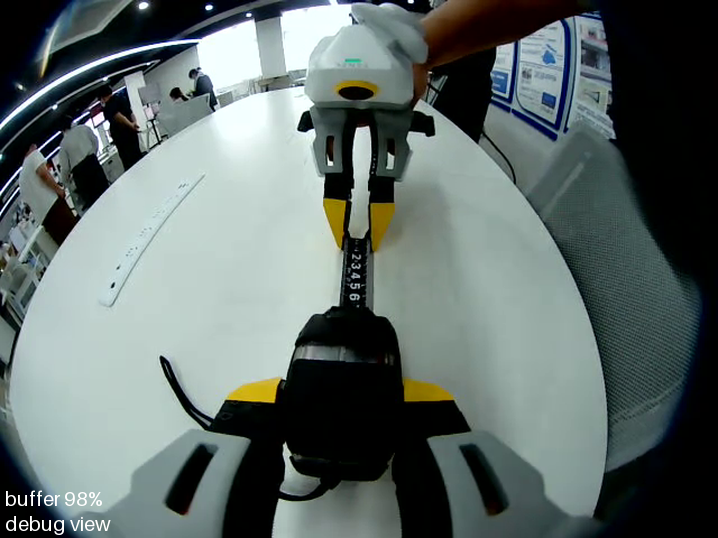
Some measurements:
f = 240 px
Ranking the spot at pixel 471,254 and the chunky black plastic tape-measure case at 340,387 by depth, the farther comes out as the spot at pixel 471,254.
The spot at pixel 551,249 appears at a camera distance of 0.221 m.
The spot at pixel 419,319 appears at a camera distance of 0.173 m.
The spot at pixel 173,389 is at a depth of 0.127 m.
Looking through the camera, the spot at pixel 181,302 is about 0.185 m away.
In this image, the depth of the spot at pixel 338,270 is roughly 0.205 m.
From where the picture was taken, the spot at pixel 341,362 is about 0.075 m away.
